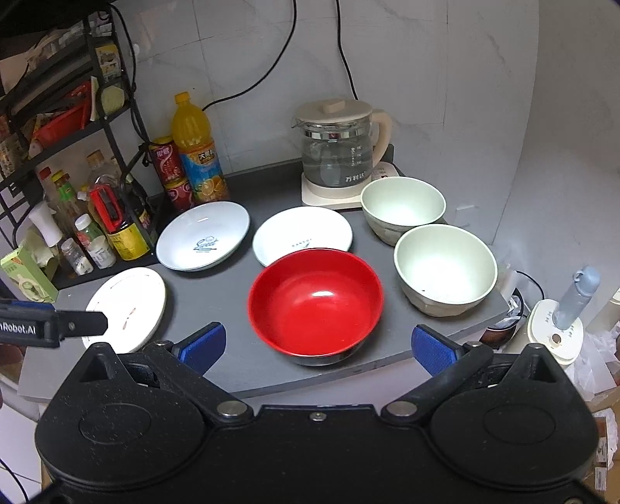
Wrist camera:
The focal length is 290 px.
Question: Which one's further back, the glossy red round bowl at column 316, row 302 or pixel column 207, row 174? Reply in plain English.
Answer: The farther one is pixel column 207, row 174.

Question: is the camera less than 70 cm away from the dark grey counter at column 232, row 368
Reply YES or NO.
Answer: YES

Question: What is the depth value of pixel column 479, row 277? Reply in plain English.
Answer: Maybe 38.0 cm.

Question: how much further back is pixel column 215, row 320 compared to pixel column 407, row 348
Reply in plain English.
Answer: Looks like 6.4 cm.

